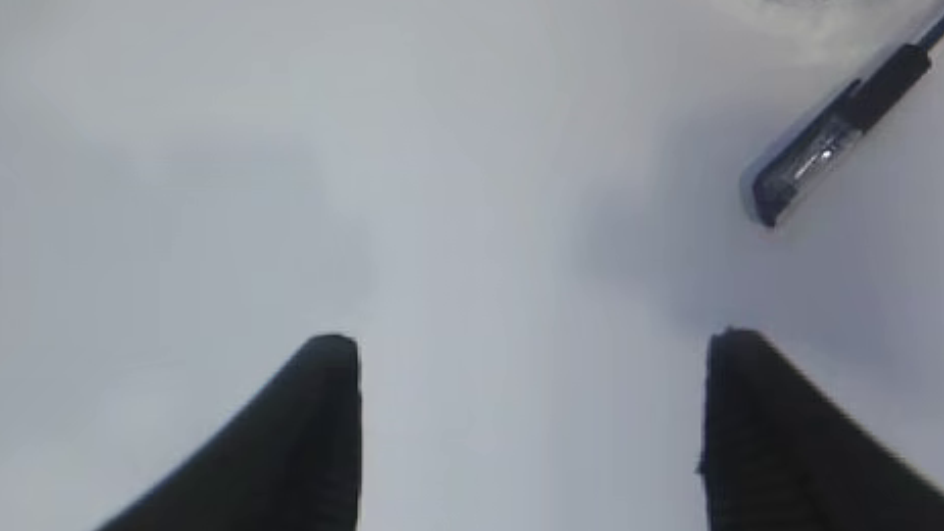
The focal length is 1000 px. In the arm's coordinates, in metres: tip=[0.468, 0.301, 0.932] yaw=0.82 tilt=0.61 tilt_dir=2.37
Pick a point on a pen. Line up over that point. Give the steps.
Pen: at (861, 107)
Where the gripper would land: (513, 394)
Gap right in the picture ~ 0.100 m
Gap up in the picture ~ 0.082 m
Picture right, in the arm's axes = (cos(yaw), sin(yaw)) = (cos(0.82), sin(0.82)) = (0.682, 0.731)
Picture up, in the arm's axes = (-sin(yaw), cos(yaw)) = (-0.731, 0.682)
Move = gap right * picture right + gap up * picture up = 0.100 * (0.682, 0.731) + 0.082 * (-0.731, 0.682) = (0.008, 0.129) m
Goal = tip + move = (0.468, 0.301) + (0.008, 0.129) = (0.476, 0.430) m
Length of the move = sqrt(0.008**2 + 0.129**2) = 0.129 m
Lined up to begin with (within 0.02 m)? 0.129 >= 0.02, so no
